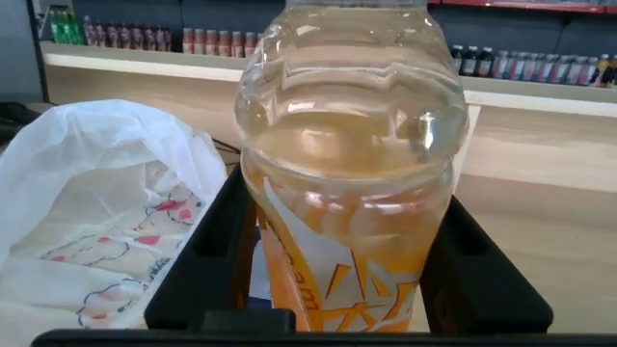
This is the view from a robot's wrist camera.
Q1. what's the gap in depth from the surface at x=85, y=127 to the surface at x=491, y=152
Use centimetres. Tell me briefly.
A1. By about 13.8 cm.

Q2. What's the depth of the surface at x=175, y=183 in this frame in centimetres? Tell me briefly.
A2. Depth: 50.3 cm.

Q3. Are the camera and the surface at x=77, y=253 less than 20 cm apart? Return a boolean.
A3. False

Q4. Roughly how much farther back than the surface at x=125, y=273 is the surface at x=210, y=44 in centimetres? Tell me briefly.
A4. About 140.0 cm further away.

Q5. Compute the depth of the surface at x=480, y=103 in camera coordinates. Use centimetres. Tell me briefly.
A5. Maybe 45.7 cm.

